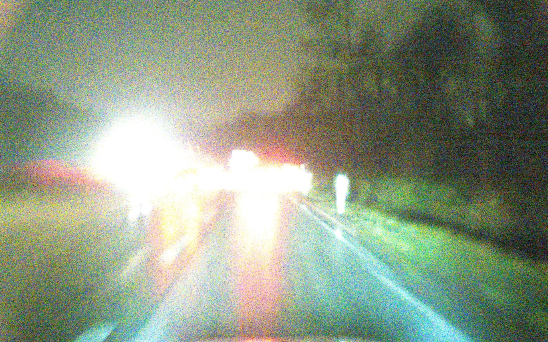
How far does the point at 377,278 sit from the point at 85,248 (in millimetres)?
5300

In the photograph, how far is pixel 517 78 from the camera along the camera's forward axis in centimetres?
2123

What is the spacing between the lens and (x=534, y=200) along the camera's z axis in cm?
1032

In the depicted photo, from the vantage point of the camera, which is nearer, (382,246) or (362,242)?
(382,246)

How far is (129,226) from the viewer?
11646mm

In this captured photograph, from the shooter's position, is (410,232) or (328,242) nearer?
(328,242)

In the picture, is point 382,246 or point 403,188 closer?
point 382,246

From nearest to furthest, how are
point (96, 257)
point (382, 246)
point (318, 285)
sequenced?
point (318, 285)
point (96, 257)
point (382, 246)

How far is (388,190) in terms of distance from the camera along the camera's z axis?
2110cm

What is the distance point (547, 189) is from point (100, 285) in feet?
30.4

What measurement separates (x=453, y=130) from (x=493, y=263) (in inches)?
693

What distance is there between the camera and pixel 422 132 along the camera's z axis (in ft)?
84.4

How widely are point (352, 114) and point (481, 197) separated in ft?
75.4

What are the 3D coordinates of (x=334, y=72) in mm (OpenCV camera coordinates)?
(4225, -6878, 34703)

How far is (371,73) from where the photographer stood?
139 feet

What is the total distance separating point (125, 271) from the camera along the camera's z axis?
6701 millimetres

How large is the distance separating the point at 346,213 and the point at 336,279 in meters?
8.42

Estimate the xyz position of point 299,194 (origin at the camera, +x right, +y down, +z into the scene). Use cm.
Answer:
(126, 150, 2759)

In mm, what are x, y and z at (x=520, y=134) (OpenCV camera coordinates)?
(6929, -933, 13188)

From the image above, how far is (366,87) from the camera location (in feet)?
142

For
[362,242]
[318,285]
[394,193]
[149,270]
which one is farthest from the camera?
[394,193]

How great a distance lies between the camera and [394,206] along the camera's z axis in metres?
18.9

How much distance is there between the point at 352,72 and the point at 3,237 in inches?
1120
